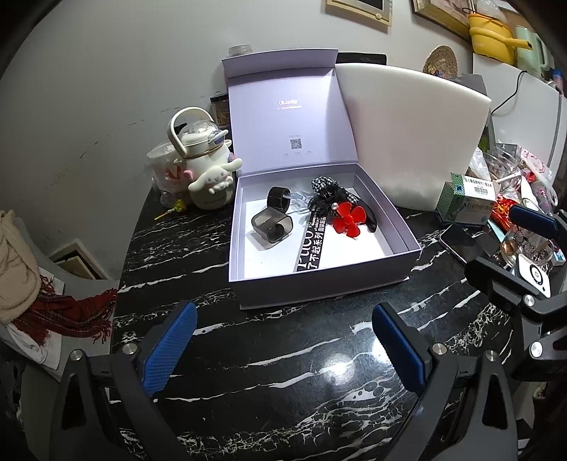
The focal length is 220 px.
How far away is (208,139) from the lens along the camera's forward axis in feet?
1.013

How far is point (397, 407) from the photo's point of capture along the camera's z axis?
14.9 cm

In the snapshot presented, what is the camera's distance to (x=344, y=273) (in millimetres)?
225

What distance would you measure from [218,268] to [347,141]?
316mm

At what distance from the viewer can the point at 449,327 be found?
0.196 m

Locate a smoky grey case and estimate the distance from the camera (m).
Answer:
(272, 227), 0.305 m

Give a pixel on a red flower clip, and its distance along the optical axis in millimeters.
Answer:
(348, 220), 313 millimeters

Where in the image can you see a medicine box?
[468, 201]

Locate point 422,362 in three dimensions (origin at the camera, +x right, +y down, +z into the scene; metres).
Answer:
(0.052, 0.045, 0.058)

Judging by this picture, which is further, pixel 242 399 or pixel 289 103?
pixel 289 103

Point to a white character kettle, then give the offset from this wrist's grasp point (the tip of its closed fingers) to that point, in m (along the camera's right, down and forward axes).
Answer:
(209,166), offset (-0.121, -0.155, 0.200)

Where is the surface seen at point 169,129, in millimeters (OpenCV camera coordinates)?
(-183, -179, 285)

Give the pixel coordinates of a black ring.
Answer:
[278, 199]

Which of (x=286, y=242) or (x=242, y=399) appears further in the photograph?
(x=286, y=242)

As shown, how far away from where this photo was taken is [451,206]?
0.935 feet

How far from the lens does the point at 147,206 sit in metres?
0.458

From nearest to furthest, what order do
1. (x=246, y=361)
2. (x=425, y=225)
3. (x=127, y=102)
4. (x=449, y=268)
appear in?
(x=246, y=361) < (x=449, y=268) < (x=425, y=225) < (x=127, y=102)

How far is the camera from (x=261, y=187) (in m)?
0.389

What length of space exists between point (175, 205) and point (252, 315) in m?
0.291

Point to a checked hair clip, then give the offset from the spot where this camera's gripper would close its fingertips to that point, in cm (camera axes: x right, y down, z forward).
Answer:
[324,185], offset (7.1, -12.6, 22.6)

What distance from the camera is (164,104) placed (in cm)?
43.8

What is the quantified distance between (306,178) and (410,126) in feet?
0.686

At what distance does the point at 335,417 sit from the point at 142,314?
28.2 centimetres
